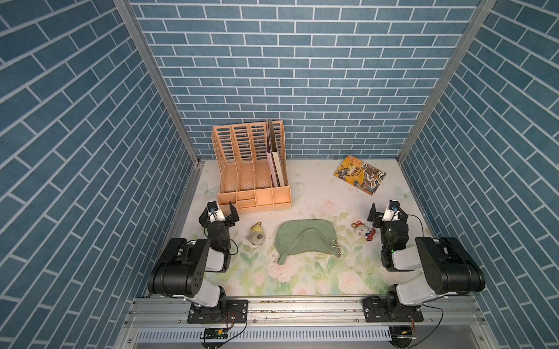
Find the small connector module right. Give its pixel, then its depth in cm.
(401, 336), 71.4 cm
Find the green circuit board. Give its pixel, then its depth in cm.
(212, 333), 73.3 cm
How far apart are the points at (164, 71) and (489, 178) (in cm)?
127.8
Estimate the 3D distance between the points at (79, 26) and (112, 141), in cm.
30.8
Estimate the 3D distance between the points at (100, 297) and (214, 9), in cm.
98.1
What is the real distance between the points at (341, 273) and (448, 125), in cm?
76.2
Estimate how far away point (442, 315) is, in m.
0.679
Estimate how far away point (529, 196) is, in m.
0.597
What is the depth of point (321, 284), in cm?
82.3
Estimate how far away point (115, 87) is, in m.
0.692
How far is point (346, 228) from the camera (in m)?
0.961
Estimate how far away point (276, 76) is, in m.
0.901
